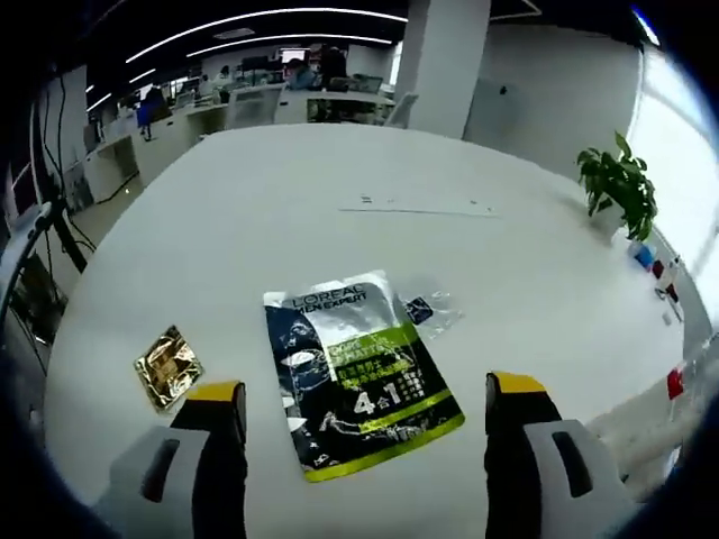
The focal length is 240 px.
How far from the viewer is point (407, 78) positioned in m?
2.07

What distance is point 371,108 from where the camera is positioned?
2.45 m

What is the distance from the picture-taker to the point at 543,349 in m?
0.19

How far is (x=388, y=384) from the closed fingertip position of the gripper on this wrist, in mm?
53

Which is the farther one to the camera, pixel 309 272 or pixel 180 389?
pixel 309 272

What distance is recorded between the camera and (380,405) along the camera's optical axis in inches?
5.80

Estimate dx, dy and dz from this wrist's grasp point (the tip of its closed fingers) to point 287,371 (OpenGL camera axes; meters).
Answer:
(-0.055, -0.026, -0.034)

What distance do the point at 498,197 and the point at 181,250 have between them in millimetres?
574

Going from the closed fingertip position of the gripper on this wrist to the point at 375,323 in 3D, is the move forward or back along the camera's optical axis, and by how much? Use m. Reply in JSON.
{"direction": "forward", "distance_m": 0.071}

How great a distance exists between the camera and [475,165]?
58.2 cm

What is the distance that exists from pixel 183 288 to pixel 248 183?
232 mm

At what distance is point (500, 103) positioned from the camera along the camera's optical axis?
2.09m

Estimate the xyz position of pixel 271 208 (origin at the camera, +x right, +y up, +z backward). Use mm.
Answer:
(-130, 84, -307)

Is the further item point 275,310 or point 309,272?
point 309,272

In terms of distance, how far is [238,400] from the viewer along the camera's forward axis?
0.257ft

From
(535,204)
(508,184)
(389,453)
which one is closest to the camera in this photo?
(389,453)

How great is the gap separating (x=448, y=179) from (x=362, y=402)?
45.6 centimetres

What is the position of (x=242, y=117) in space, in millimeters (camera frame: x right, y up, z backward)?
(-779, 964, -1138)

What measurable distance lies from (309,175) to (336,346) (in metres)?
0.32

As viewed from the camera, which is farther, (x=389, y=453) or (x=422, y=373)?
(x=422, y=373)

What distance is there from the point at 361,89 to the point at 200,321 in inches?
145.72

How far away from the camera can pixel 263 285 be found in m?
0.21

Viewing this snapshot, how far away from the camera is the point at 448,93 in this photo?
202.8cm

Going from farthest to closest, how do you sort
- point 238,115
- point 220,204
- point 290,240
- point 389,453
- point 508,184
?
1. point 238,115
2. point 508,184
3. point 220,204
4. point 290,240
5. point 389,453

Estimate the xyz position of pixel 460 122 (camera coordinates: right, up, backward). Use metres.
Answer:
(1.159, 1.757, -2.304)

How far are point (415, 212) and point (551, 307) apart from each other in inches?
9.21

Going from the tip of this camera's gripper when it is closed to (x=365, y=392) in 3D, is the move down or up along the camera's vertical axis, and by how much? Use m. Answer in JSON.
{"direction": "down", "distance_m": 0.038}
